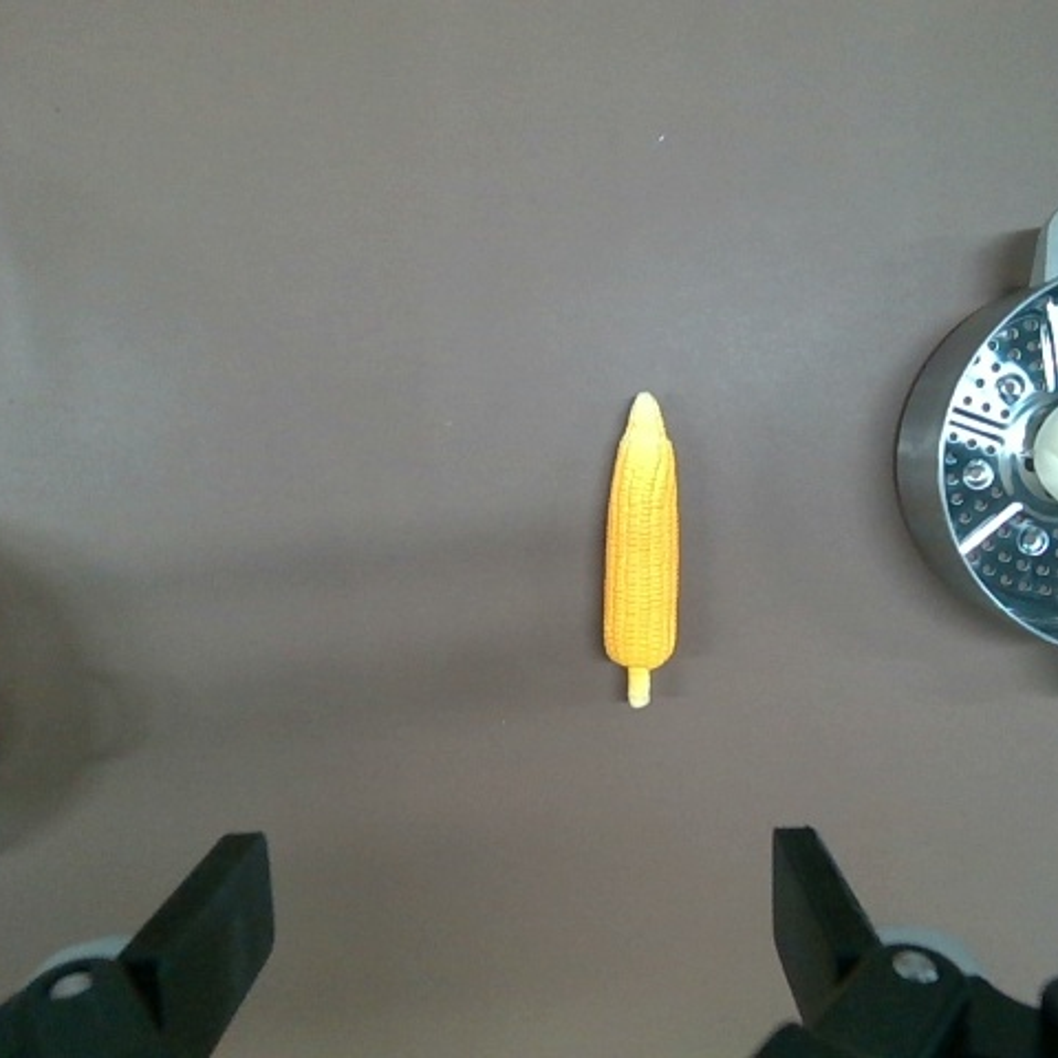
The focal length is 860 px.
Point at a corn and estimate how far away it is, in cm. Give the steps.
Location: (642, 530)
Edge pixels: (641, 393), (641, 706)
Span in pixels = 706 - 393 = 313 px
Real span ≈ 21.2 cm
Depth = focal length * real span / span in pixels = 860 * 21.2 / 313 = 58.2 cm
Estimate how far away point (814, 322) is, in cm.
57.1
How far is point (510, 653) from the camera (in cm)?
60.7
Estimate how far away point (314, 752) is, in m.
0.620
